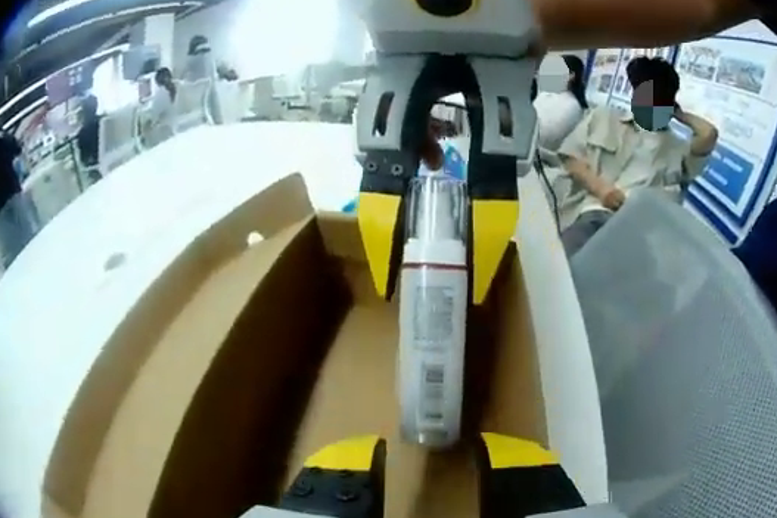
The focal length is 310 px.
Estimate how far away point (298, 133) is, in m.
0.66
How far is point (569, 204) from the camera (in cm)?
101.6
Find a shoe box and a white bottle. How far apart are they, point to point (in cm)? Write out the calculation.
Shoe box: at (214, 377), depth ≈ 12.0 cm
White bottle: at (432, 334), depth ≈ 12.5 cm
Gap across the image ≈ 10.8 cm
Depth gap = 12.5 - 12.0 = 0.5 cm
Total distance = sqrt(gap across the image^2 + depth gap^2) = sqrt(10.8^2 + 0.5^2) = 10.8 cm
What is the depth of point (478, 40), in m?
0.11
